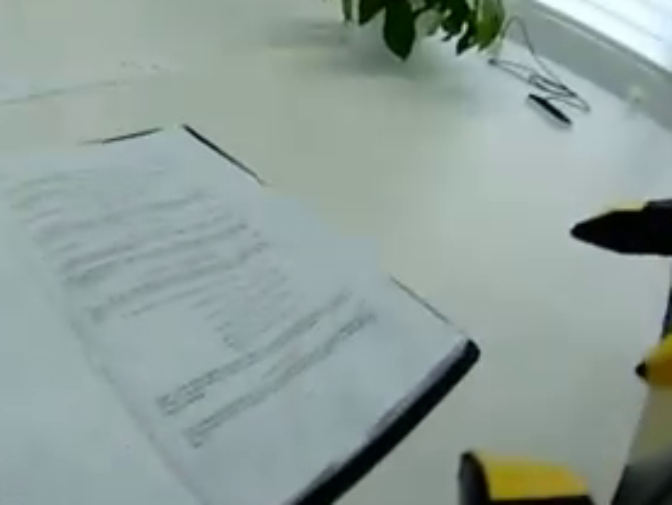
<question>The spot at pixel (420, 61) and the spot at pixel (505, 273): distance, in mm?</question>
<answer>645 millimetres</answer>
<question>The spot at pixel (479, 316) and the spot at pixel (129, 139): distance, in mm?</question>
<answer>300 millimetres</answer>
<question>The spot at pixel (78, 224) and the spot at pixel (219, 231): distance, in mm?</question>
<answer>89 millimetres</answer>
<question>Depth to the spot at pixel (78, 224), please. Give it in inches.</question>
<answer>11.0 inches</answer>
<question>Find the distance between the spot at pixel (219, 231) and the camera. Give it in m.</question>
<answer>0.316 metres</answer>
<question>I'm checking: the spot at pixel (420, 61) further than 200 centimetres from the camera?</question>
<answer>No</answer>
